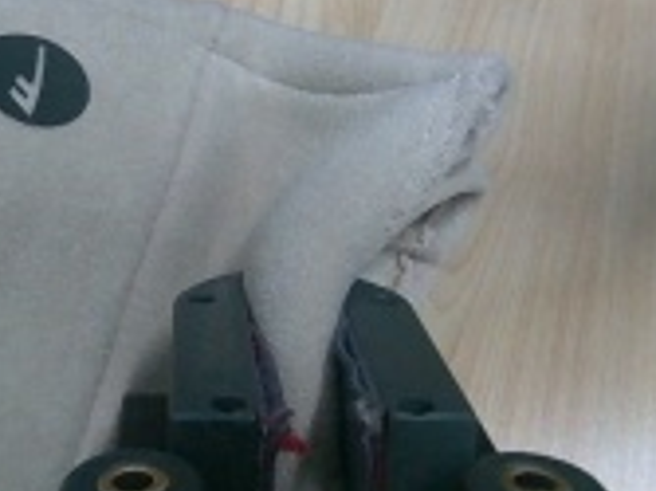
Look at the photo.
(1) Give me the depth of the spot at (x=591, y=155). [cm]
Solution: The camera sees the spot at (x=591, y=155) at a depth of 31.7 centimetres.
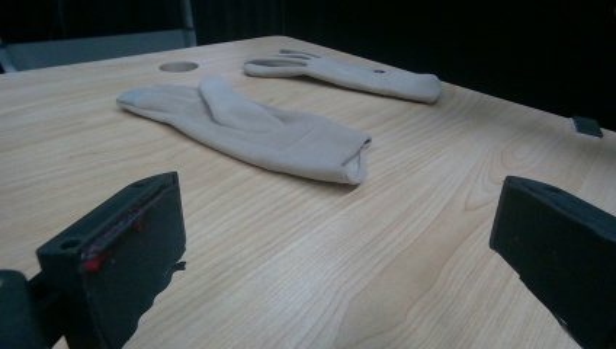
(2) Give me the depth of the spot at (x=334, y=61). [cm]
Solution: The camera sees the spot at (x=334, y=61) at a depth of 41.0 centimetres.
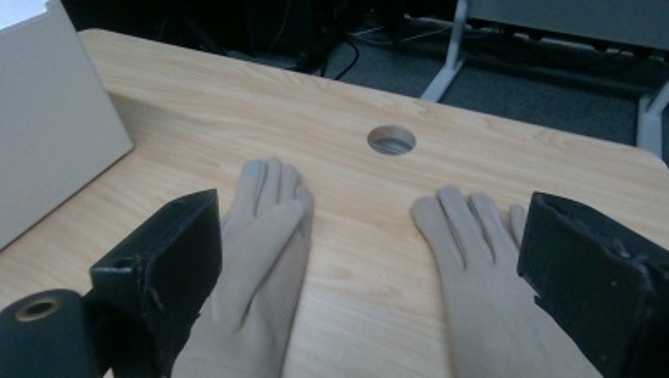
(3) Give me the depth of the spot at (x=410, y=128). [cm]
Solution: The camera sees the spot at (x=410, y=128) at a depth of 40.6 centimetres.
